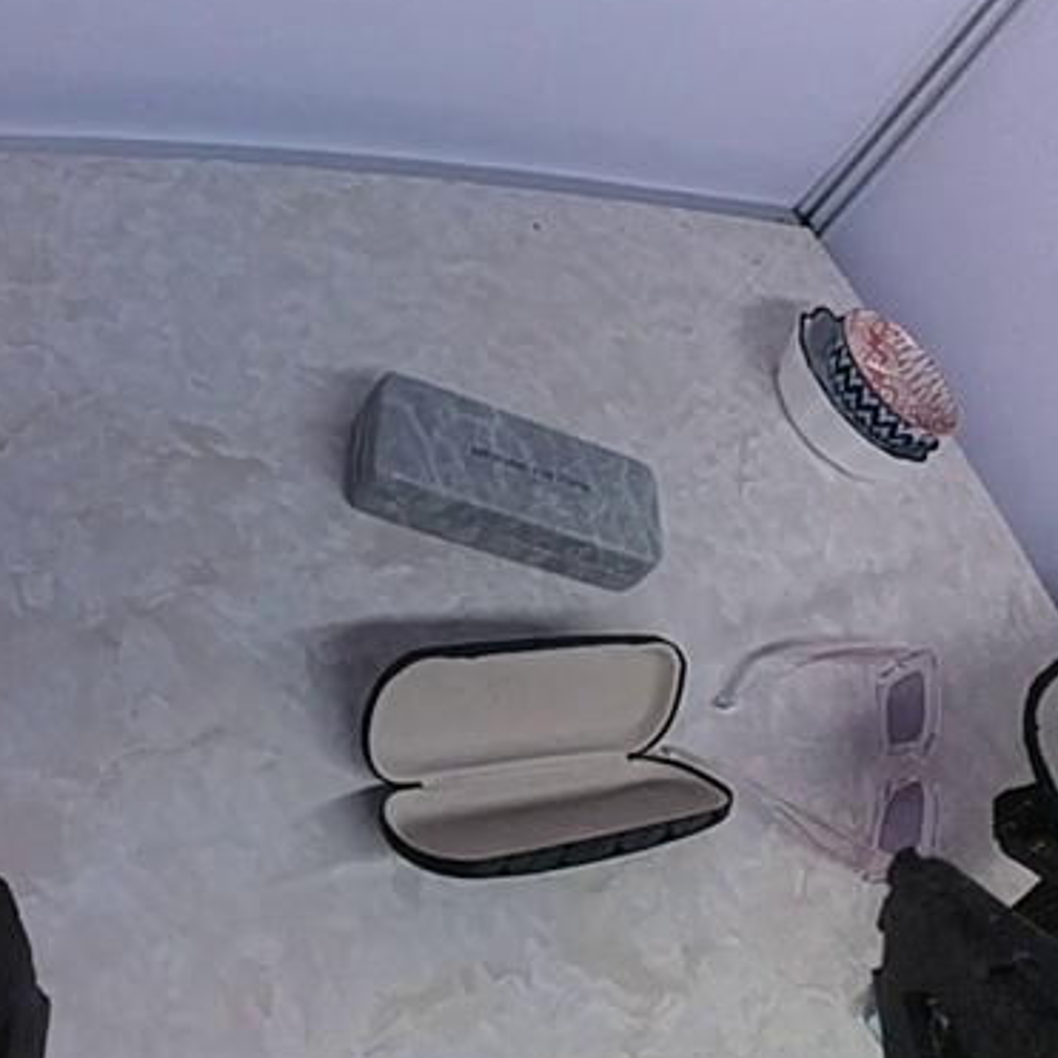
What's your best estimate of how long the grey case at column 452, row 466 is?
Answer:
approximately 16.5 cm
Find the true width of the grey case at column 452, row 466.
Answer:
approximately 6.9 cm
How far away does the grey case at column 452, row 466 sit from the point where this was shot?
Answer:
approximately 47.2 cm
